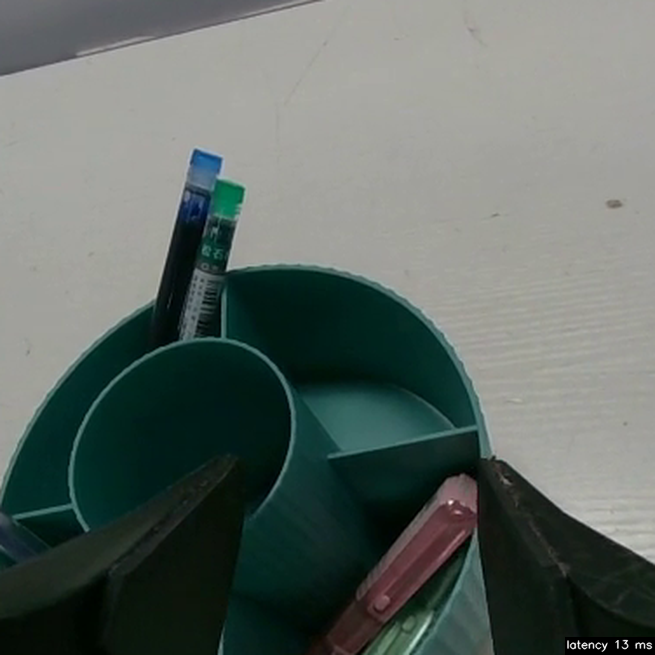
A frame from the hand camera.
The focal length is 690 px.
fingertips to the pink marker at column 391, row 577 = 58 millimetres
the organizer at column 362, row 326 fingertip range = 98 millimetres
